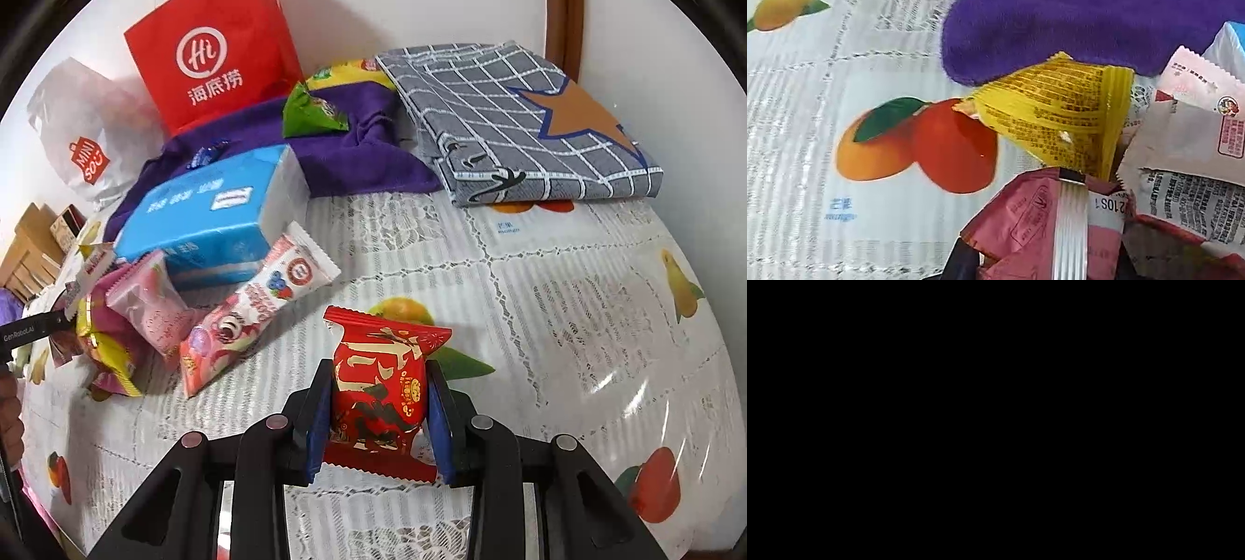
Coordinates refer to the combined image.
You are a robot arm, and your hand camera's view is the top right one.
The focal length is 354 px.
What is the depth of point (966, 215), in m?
0.153
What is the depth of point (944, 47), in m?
0.173
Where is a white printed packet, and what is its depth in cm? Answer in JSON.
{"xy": [1217, 190], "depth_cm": 10.6}
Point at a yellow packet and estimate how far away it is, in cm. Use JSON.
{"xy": [1062, 116], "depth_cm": 12.9}
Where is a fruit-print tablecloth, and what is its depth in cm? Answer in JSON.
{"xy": [775, 126], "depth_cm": 15.9}
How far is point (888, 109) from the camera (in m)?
0.172
